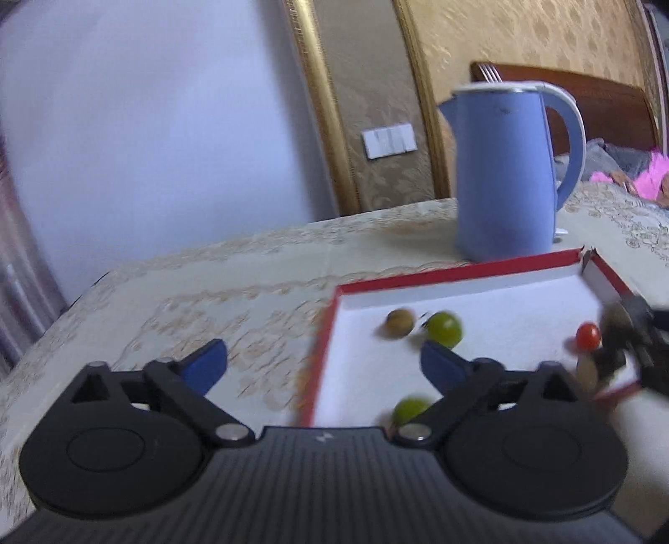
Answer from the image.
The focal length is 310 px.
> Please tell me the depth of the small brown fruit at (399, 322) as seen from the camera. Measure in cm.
28.8 cm
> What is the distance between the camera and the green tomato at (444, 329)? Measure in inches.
9.6 in
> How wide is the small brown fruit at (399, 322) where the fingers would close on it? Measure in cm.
3.0 cm
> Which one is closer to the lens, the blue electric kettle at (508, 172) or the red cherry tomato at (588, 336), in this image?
the red cherry tomato
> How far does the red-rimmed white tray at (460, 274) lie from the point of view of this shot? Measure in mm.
322 mm
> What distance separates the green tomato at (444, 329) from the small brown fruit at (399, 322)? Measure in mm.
52 mm
